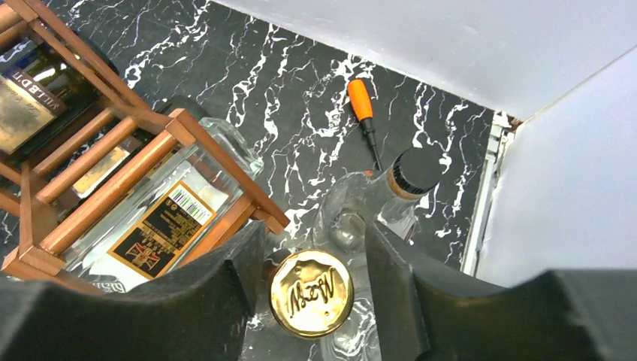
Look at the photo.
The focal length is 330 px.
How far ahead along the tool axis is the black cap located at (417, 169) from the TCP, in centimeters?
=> 5.1 cm
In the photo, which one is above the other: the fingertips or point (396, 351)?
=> the fingertips
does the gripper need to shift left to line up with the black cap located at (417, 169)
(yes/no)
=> no
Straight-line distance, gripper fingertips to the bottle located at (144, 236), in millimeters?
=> 163 mm
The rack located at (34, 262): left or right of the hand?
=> left
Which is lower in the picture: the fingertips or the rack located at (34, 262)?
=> the rack located at (34, 262)
